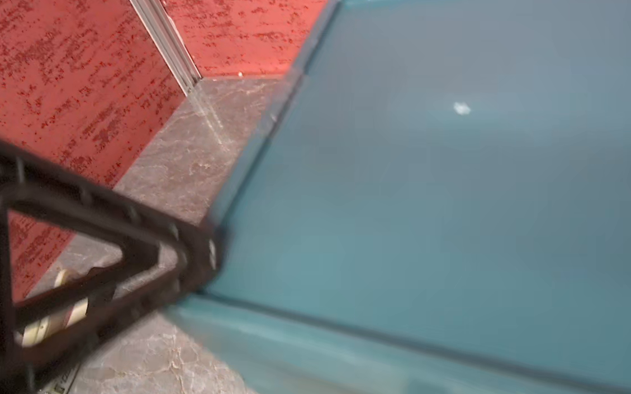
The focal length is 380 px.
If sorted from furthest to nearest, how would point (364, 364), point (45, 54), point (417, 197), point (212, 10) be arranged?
1. point (212, 10)
2. point (45, 54)
3. point (417, 197)
4. point (364, 364)

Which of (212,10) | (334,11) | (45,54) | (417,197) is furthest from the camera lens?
(212,10)

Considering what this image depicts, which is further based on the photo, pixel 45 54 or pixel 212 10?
pixel 212 10

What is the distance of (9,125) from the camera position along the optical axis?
535 millimetres

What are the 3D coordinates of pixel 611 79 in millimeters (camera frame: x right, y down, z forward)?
(105, -38, 139)

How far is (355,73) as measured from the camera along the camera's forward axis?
188mm

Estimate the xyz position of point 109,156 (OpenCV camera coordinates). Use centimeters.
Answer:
(-36.3, -6.3, 67.0)

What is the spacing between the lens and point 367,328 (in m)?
0.10

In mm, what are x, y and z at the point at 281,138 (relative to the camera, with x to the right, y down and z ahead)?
(-15, -23, 173)

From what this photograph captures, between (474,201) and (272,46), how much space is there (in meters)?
0.62

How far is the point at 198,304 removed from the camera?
0.404 feet

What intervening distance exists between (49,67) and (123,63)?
125 millimetres

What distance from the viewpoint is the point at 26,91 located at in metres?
0.55

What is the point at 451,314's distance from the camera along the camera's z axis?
10.1 cm

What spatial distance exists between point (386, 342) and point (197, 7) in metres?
0.71

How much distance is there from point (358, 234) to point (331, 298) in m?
0.02

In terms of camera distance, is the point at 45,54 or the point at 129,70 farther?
the point at 129,70

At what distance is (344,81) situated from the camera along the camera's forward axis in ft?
0.61

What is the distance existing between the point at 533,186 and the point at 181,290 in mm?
117

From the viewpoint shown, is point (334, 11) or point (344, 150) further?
point (334, 11)

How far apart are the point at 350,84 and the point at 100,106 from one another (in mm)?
606

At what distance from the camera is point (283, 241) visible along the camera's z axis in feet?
0.44

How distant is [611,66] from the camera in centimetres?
14.3
